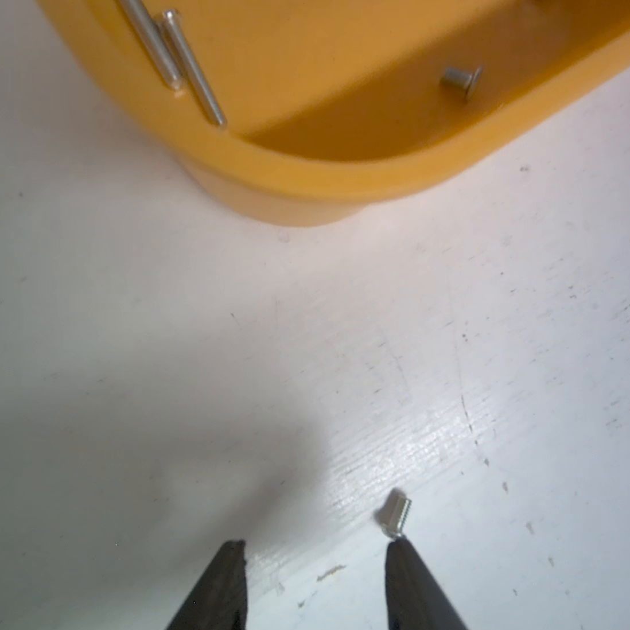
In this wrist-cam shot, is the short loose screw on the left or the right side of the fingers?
right
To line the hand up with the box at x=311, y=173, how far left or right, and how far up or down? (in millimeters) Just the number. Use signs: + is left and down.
2, -82
